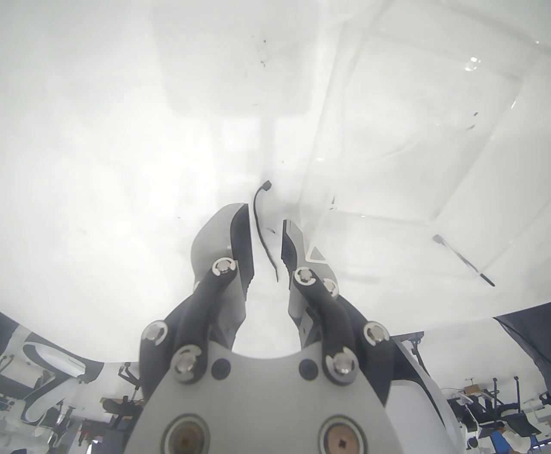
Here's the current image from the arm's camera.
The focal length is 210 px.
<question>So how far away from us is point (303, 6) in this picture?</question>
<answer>72 millimeters</answer>
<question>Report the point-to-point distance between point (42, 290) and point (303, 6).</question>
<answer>338 millimeters</answer>
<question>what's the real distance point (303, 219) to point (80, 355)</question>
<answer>464 millimeters</answer>
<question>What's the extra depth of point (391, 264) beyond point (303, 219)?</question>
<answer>22 millimeters</answer>
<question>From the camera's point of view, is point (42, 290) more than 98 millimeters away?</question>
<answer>yes</answer>
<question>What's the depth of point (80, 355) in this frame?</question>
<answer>332 millimeters</answer>
